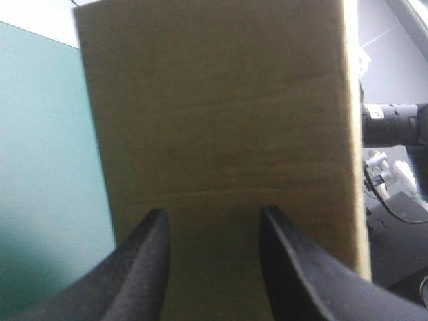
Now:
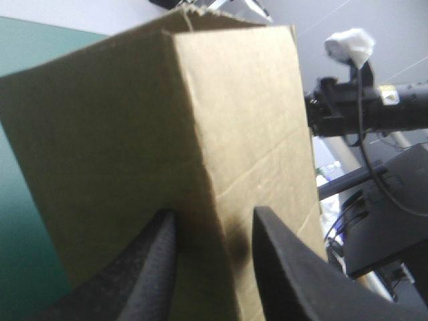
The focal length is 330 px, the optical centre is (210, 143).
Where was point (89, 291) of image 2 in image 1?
on the gripper
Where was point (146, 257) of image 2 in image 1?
on the gripper
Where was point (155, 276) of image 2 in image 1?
on the gripper
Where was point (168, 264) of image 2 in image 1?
on the gripper
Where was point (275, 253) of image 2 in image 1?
on the gripper
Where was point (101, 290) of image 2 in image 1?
on the gripper
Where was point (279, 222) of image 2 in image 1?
on the gripper
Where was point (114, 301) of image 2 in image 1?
on the gripper
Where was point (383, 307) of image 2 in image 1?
on the gripper
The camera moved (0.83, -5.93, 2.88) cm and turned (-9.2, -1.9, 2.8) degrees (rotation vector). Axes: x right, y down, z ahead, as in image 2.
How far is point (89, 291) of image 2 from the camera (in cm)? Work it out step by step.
Match in image 1: it moves with the camera, so can't triangulate
Estimated depth ≈ 7.0 cm
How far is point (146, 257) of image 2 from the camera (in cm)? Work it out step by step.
Match in image 1: it moves with the camera, so can't triangulate
Estimated depth ≈ 8.3 cm
